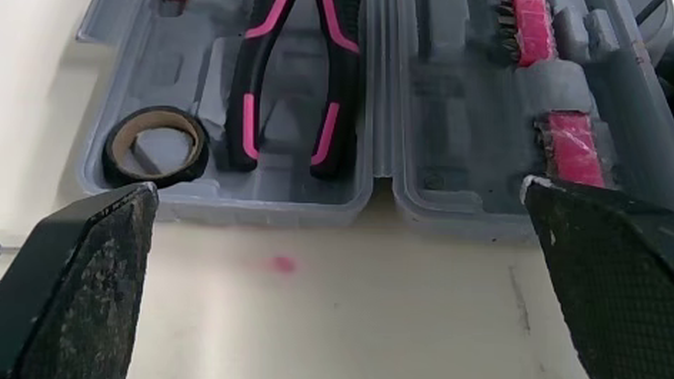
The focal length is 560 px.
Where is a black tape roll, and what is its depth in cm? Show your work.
Position in the image: (153, 117)
Edges: (104, 147), (207, 147)
Apparent size = 207 − 104 = 103 px
True size ≈ 4.1 cm
Depth = focal length × true size / apparent size = 560 × 4.1 / 103 = 22.3 cm
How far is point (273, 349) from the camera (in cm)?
19.0
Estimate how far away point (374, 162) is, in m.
0.218
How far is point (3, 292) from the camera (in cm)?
6.2
